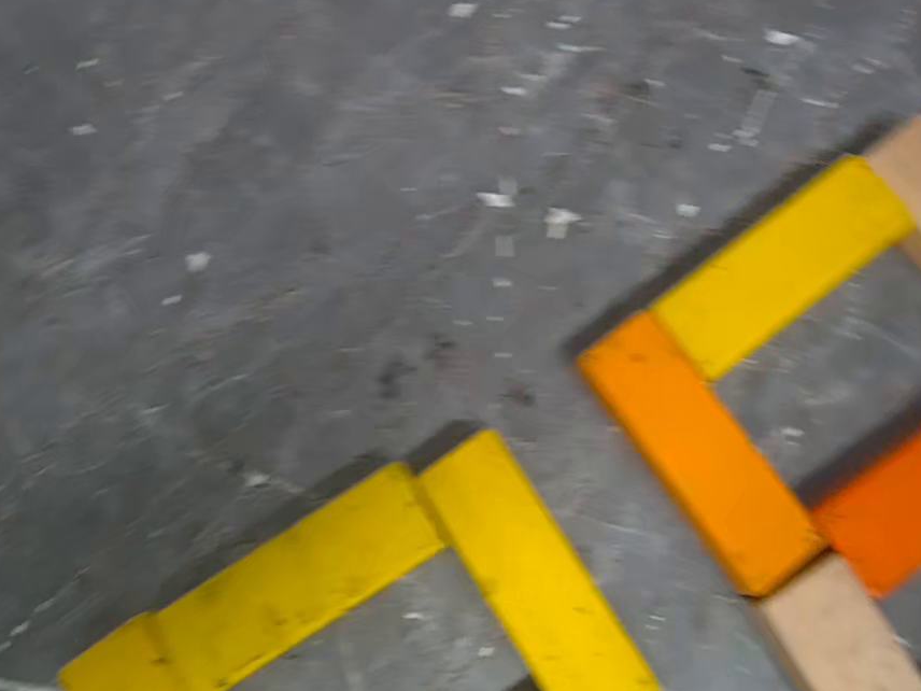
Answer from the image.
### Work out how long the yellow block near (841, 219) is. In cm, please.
That's around 9.0 cm.

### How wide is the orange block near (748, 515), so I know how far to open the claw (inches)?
Probably around 1.2 in.

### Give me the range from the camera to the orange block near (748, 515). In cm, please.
Close to 22.7 cm.

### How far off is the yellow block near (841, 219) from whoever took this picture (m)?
0.245 m, roughly.

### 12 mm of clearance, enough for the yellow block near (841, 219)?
No.

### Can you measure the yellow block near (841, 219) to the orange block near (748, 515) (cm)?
10.1 cm or so.

